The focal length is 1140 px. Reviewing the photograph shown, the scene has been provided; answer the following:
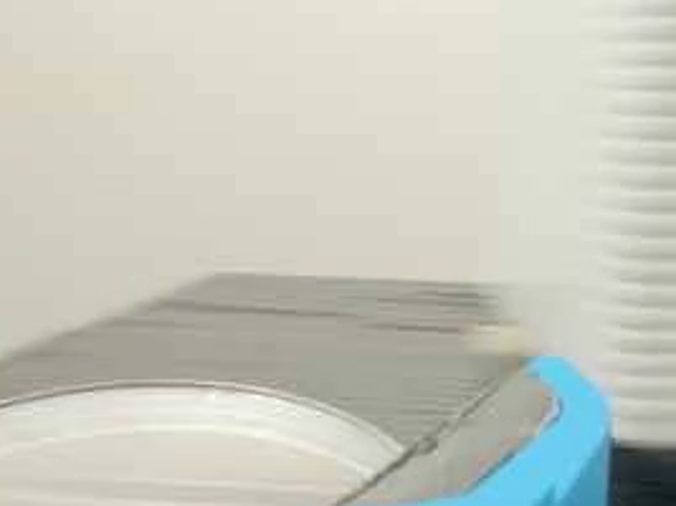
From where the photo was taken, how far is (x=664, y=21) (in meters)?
0.34

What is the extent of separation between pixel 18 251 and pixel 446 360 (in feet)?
2.04

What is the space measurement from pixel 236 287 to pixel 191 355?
0.28 metres

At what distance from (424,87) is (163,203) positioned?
0.28 m

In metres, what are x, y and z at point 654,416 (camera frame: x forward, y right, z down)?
(0.355, 0.101, 0.052)

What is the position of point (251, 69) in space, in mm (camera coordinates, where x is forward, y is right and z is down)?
(1096, -79, -172)

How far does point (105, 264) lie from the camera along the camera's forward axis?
116.1 cm

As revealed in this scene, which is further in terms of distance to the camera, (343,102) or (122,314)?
(343,102)

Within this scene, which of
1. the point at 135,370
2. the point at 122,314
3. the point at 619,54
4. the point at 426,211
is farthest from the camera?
the point at 426,211

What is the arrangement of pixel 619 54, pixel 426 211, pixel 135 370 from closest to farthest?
pixel 619 54 < pixel 135 370 < pixel 426 211

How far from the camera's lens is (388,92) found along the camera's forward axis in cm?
106.7

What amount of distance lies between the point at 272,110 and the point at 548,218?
64.3cm

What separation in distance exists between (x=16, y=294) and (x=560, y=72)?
85.1cm

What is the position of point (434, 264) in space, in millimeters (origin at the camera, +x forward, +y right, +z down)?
(1079, 91, 11)

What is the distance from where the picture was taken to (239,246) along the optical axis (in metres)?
1.12

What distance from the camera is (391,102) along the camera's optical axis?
1068mm

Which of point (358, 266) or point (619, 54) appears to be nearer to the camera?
point (619, 54)

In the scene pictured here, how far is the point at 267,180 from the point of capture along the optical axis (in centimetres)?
110.8

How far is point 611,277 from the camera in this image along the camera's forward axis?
355 mm

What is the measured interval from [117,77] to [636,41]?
849 millimetres

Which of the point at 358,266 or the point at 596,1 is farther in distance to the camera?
the point at 358,266

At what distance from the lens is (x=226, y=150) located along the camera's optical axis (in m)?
1.11

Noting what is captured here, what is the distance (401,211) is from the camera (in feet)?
3.54
